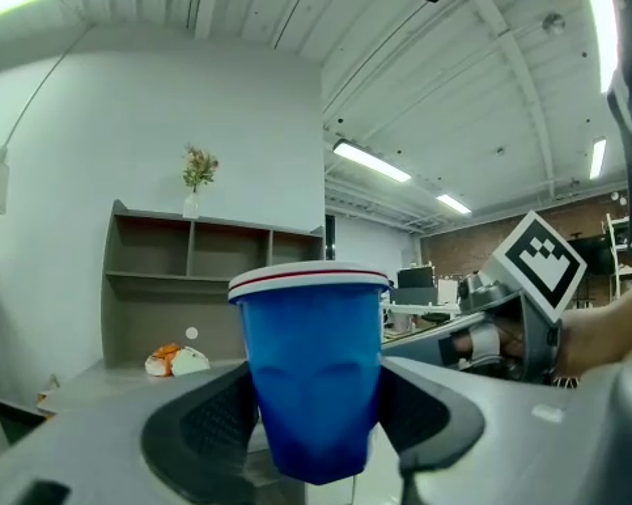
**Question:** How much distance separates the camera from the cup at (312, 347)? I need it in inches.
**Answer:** 2.8 in

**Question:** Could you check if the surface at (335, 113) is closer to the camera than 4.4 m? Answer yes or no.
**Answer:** yes

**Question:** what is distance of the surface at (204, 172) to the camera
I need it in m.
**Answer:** 0.702 m

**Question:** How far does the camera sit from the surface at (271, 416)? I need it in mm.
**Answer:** 74 mm

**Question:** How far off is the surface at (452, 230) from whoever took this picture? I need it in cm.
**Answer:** 450.1 cm

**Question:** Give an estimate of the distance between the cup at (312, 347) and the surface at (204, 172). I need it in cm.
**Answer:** 85.2 cm

